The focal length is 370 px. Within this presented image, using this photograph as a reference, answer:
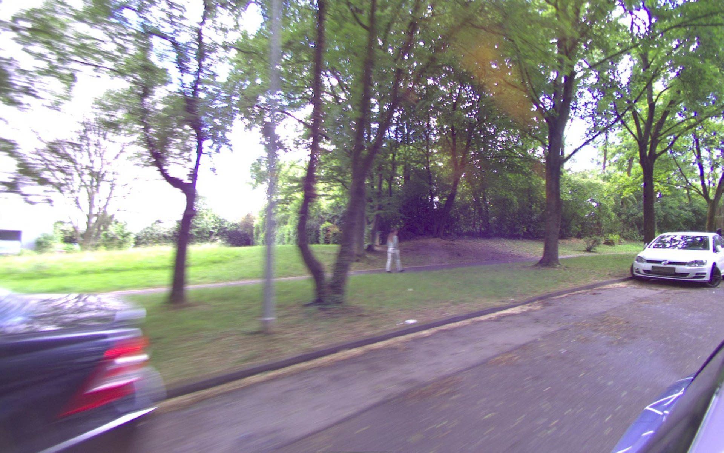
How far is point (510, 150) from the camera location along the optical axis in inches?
1019

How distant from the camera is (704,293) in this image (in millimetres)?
8820

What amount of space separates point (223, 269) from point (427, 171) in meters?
16.8

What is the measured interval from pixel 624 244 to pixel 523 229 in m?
9.33

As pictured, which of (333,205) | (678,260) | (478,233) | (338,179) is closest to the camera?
(678,260)

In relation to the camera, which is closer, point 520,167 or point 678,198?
point 520,167

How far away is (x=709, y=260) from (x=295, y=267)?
1239cm

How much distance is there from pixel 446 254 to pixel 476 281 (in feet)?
33.1

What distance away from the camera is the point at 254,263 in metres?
14.4

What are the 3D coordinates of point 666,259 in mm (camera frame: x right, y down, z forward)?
(8501, 986, 10292)

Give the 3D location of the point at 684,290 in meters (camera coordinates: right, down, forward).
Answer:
(7.97, 1.60, 9.11)

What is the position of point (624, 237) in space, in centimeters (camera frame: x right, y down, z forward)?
(2515, 138, 3528)

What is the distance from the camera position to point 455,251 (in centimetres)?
2033

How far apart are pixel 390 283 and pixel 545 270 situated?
18.7 feet

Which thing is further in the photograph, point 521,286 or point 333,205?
point 333,205

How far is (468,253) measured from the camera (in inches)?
819

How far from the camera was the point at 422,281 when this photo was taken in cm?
982

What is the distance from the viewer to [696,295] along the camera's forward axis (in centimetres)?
849

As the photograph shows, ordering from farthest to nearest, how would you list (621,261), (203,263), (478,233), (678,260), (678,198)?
1. (678,198)
2. (478,233)
3. (621,261)
4. (203,263)
5. (678,260)

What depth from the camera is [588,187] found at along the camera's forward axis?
2945 cm

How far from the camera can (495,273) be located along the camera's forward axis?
11470 mm

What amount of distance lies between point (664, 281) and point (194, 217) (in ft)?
41.4
